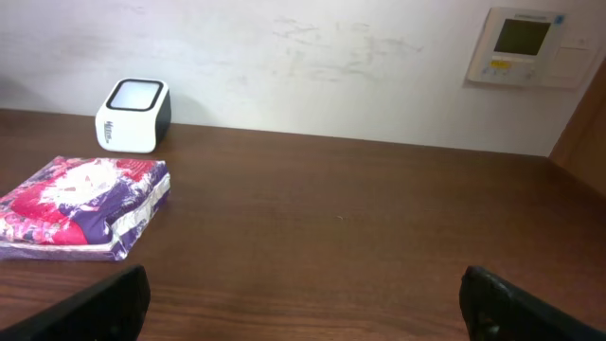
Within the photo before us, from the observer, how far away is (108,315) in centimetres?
7.7

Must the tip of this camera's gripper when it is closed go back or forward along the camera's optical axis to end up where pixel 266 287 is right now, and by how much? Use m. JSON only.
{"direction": "forward", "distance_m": 0.200}

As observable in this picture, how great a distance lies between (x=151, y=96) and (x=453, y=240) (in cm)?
50.8

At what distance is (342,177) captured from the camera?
492 millimetres

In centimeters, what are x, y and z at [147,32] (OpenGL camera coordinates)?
(-27.2, 24.3, -54.1)

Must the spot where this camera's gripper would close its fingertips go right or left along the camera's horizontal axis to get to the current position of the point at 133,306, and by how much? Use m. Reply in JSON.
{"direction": "left", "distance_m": 0.048}

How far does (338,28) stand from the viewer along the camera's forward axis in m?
0.54

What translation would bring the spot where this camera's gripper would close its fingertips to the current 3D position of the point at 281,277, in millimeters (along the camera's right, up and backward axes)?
(-18, -73, -212)

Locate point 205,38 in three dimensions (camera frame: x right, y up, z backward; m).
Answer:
(-0.169, 0.235, -0.548)

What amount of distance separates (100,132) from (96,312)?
492mm

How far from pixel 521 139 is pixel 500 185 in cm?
20.5

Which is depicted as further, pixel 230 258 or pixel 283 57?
pixel 283 57

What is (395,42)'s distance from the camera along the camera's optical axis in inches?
21.85

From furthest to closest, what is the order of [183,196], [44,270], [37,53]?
[37,53]
[183,196]
[44,270]

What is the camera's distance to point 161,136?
0.54 m

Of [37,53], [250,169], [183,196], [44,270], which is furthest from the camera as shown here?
[37,53]

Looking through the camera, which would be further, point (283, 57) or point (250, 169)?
point (283, 57)

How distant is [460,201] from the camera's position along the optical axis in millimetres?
464

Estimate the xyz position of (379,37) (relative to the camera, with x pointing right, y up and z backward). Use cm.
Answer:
(14.2, 23.7, -55.1)

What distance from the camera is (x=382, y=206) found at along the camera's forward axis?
1.412 ft

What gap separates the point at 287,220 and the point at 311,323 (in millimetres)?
140

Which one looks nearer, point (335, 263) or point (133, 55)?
point (335, 263)

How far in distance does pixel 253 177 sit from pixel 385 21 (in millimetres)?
359

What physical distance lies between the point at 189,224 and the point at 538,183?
589 millimetres

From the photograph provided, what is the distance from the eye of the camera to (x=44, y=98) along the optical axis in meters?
0.60

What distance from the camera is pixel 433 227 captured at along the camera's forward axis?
0.40 metres

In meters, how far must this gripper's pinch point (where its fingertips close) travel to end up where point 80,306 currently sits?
0.06
